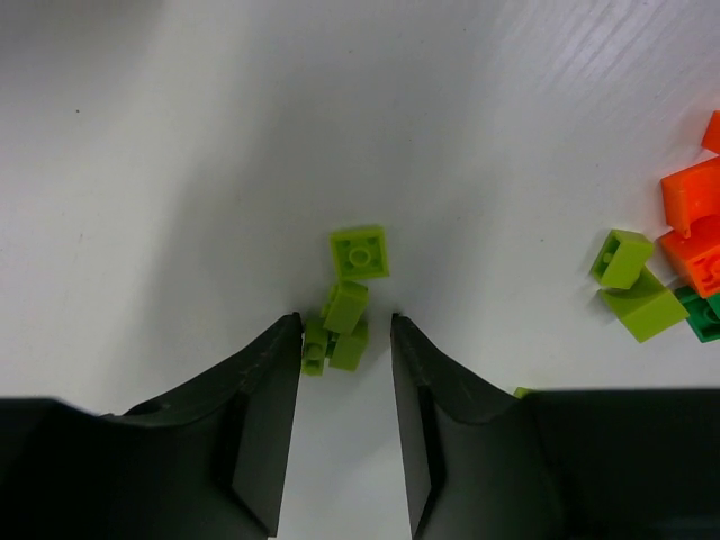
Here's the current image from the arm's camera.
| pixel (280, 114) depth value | 11.3 cm. |
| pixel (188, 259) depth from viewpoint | 13.7 cm. |
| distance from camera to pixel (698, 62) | 10.5 cm. |
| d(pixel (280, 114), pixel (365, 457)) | 14.5 cm. |
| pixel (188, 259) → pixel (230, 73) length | 5.8 cm. |
